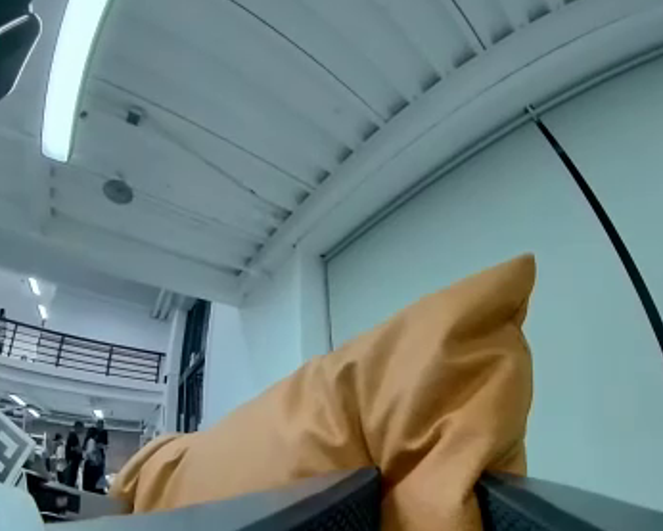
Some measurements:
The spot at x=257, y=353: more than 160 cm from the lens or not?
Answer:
Yes.
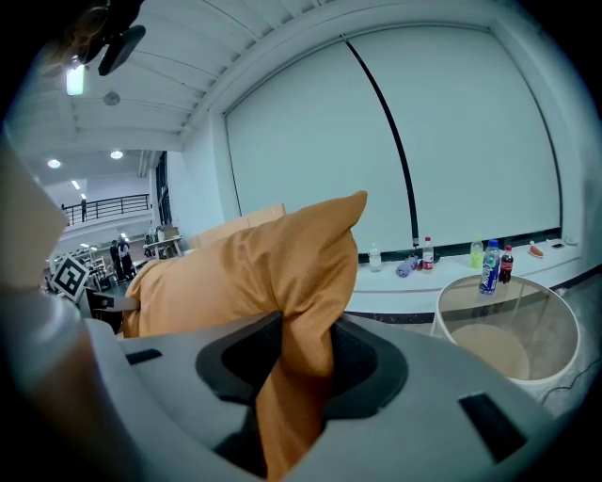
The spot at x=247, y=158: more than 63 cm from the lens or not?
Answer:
Yes.
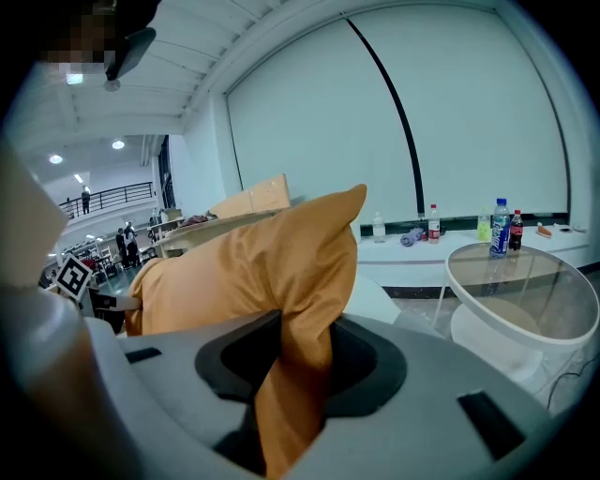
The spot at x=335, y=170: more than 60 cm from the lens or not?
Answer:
Yes.
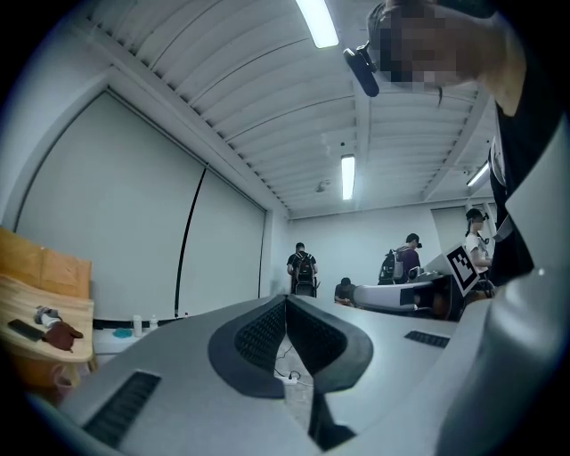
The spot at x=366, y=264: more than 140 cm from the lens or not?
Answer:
Yes.
